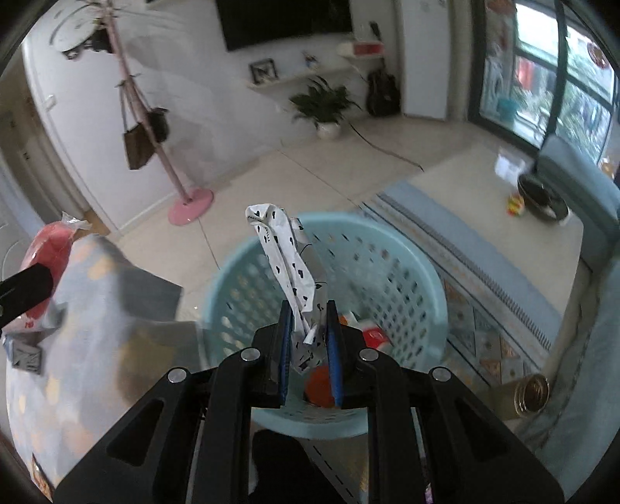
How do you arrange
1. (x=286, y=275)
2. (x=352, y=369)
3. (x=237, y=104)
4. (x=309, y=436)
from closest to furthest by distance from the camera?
(x=352, y=369) → (x=286, y=275) → (x=309, y=436) → (x=237, y=104)

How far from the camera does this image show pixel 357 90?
5.936 feet

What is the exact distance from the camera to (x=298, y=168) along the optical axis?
1.59 meters

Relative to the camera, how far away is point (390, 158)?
153.9cm

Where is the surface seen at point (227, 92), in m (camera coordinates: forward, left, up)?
(1.324, 0.573, 1.106)

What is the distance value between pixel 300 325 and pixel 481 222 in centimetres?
72.2

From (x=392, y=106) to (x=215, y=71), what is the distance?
5.559 ft

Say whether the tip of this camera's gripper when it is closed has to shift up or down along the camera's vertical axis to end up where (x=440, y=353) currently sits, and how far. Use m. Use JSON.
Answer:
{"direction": "down", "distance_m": 0.057}

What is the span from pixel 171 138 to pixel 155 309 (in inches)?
62.69

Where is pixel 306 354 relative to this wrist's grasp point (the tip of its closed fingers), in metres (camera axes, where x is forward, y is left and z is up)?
(-0.028, 0.003, -0.010)

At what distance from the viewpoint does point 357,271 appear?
1.193ft

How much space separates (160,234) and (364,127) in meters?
1.87

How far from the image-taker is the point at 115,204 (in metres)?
1.33

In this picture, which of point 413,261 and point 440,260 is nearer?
point 413,261

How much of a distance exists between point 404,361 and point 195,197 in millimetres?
1663

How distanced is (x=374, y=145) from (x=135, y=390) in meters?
1.91

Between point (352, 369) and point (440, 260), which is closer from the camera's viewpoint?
point (352, 369)

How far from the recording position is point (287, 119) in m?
1.71

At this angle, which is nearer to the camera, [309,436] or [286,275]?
[286,275]

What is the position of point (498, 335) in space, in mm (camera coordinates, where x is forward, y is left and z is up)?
(384, -420, -187)

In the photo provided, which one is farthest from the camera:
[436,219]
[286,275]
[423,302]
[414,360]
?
[436,219]

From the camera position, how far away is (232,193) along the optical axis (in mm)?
1521

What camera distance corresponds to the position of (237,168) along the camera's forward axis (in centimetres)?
173.1

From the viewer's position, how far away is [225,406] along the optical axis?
0.166 feet

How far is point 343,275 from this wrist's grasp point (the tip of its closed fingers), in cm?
26.1

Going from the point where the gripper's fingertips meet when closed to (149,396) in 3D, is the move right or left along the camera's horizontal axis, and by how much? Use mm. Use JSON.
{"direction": "left", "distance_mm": 47}

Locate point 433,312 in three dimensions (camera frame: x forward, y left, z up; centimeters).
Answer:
(21.6, -12.7, -6.2)
